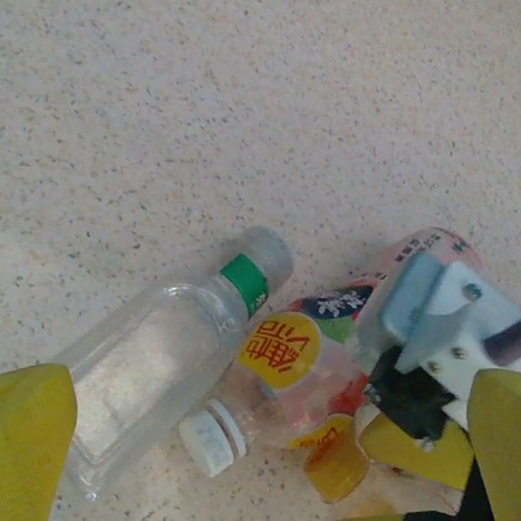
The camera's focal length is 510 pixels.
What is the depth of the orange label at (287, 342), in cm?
26.2
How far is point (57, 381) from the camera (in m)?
0.087
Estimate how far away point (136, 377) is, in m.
0.220
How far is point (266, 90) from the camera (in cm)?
38.6
